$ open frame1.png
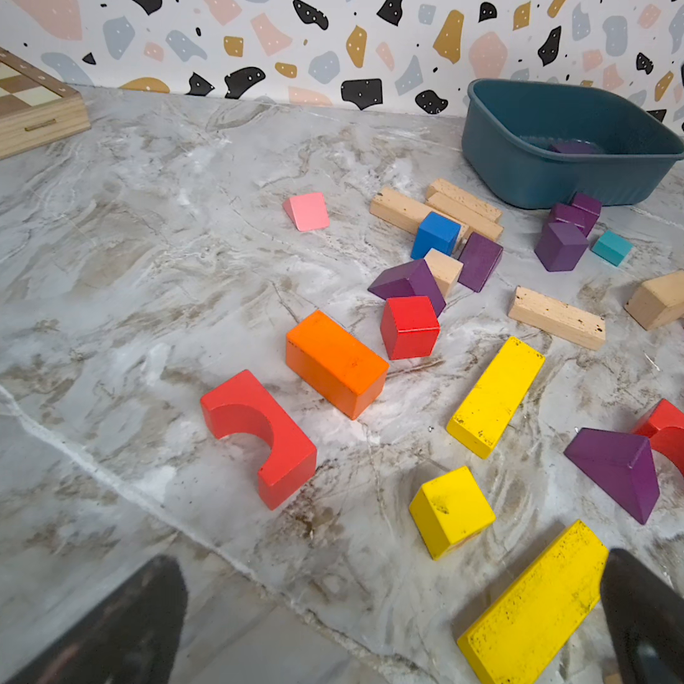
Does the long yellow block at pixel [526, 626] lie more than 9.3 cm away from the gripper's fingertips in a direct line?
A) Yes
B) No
A) Yes

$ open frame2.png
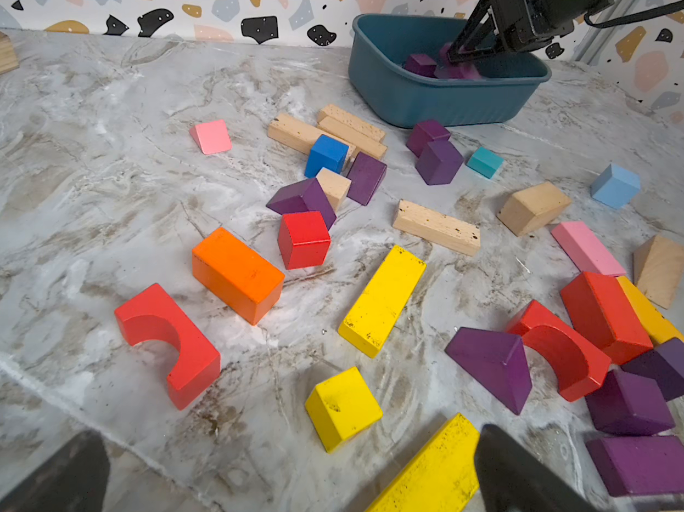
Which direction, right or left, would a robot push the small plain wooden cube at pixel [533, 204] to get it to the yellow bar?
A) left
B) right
A) left

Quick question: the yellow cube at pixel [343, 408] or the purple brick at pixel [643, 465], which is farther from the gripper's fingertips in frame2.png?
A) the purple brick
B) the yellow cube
A) the purple brick

